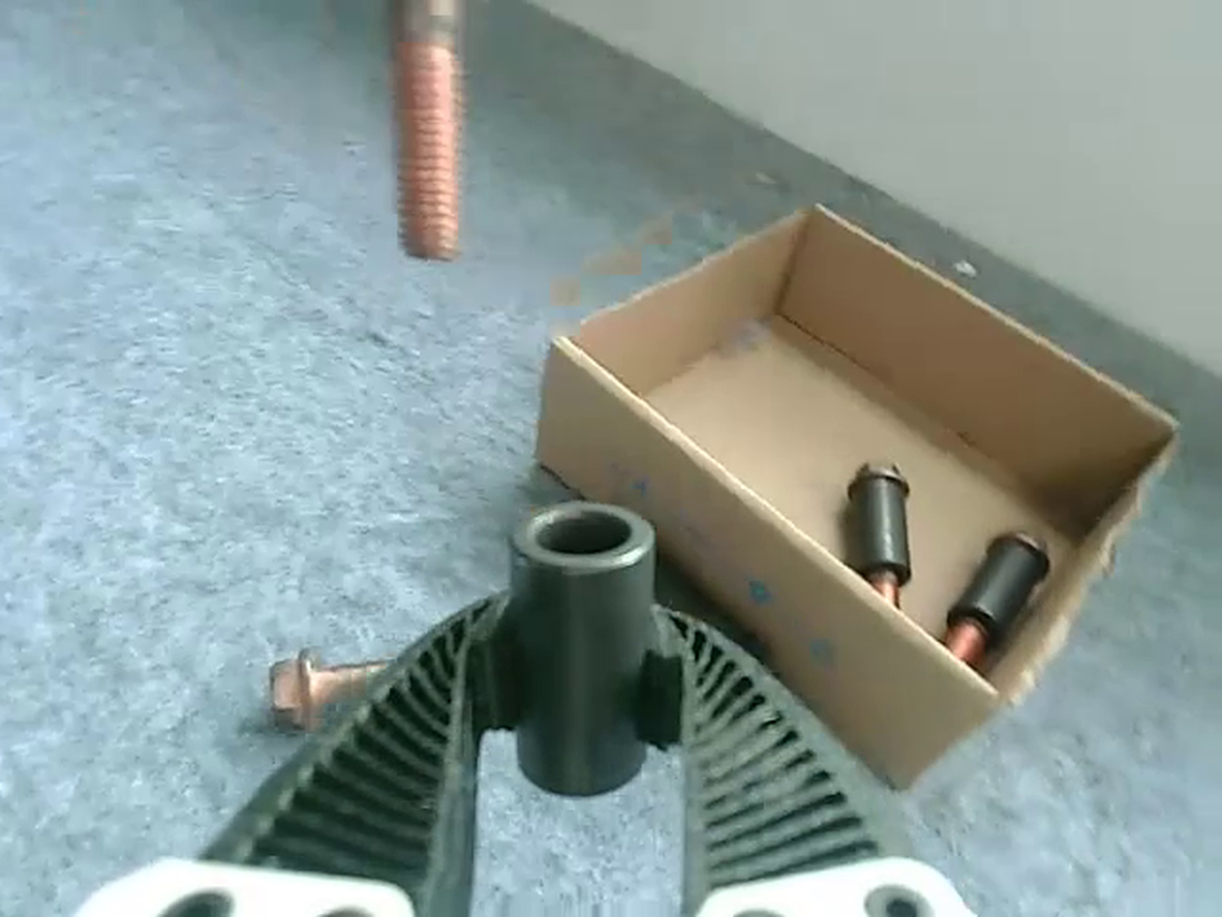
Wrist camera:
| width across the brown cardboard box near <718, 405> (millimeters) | 164 |
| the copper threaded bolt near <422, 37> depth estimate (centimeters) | 11 |
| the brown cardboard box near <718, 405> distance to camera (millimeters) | 329 |
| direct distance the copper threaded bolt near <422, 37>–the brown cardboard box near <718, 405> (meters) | 0.23 |
